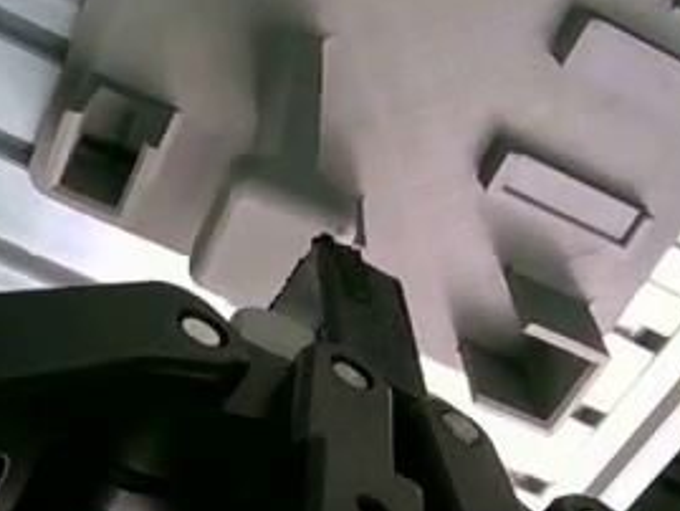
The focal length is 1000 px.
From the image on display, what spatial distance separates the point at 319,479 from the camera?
9.5 centimetres

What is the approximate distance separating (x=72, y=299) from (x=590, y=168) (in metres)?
0.269

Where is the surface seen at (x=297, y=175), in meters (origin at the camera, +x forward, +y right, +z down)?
(0.215, -0.009, -0.016)

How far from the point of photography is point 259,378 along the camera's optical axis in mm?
126

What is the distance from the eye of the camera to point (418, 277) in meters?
0.372

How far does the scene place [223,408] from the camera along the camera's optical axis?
0.118 metres

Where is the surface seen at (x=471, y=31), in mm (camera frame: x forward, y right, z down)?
(334, 41, -71)

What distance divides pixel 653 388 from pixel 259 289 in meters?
0.238

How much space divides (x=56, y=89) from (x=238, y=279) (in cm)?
15.8

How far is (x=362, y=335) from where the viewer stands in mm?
145

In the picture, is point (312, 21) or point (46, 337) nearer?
point (46, 337)

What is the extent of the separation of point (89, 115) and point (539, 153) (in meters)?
0.152

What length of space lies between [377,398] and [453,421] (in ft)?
0.052

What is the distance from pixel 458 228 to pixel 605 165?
0.175 feet

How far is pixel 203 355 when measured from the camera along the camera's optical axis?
119mm

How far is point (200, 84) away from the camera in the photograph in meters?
0.340

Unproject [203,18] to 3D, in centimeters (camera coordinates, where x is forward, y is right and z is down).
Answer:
(33.1, -4.5, -7.6)

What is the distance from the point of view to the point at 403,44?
0.335 m

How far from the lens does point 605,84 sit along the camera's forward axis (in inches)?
13.08
